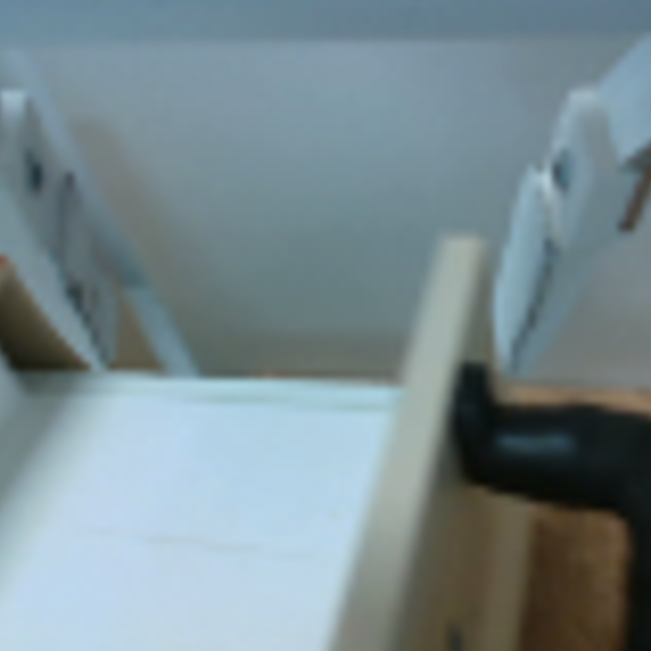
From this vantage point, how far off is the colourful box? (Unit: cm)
not in this picture
Point to a black handle, then give the depth in cm.
[564, 440], 26.7 cm
Looking at this photo, is the point at [144, 449] farther from the camera than the point at [78, 366]? Return a boolean.
false
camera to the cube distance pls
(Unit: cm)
can't see any cube
